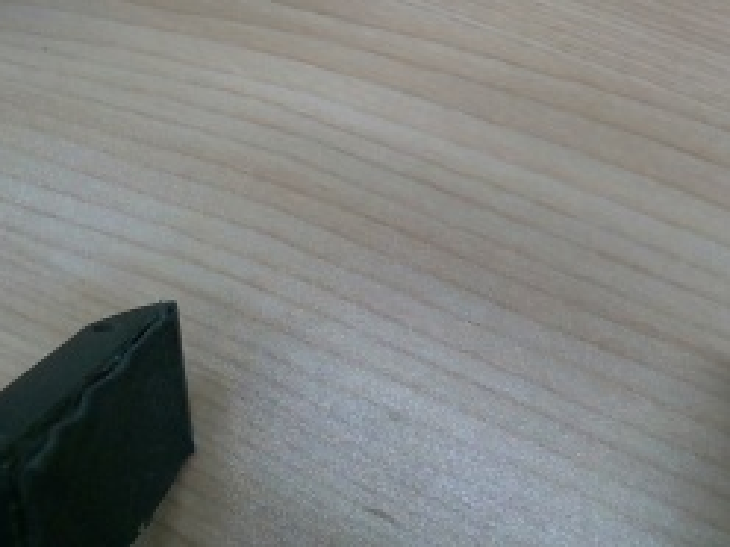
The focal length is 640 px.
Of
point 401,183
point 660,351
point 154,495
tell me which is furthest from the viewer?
point 401,183

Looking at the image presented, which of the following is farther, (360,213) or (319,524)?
(360,213)

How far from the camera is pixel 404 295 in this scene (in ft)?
0.355

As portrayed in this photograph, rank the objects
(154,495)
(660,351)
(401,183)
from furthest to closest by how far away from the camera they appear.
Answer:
(401,183) → (660,351) → (154,495)

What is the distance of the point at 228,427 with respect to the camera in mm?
100

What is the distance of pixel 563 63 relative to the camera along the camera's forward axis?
131 millimetres

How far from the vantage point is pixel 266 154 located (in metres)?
0.125

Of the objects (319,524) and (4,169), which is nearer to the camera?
(319,524)

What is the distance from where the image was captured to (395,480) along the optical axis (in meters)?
0.094

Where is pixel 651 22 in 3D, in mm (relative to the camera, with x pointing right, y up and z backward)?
(63, 55, -135)

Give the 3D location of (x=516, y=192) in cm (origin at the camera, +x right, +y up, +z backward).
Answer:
(2.8, 1.5, -11.6)

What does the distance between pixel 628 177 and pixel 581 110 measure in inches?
0.71

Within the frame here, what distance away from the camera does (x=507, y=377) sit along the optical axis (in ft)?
0.326

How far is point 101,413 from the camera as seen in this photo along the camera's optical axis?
0.221 feet

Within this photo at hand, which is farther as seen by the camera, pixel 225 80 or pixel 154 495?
pixel 225 80

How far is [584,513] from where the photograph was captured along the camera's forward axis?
0.089m

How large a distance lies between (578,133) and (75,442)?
0.100 m

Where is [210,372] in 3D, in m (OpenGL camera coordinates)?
(-0.024, -0.016, -0.105)

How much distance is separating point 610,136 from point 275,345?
0.074 metres

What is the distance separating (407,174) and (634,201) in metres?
0.042

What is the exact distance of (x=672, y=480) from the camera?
0.294ft

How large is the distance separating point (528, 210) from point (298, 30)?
0.215 feet

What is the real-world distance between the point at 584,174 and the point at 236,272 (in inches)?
2.58
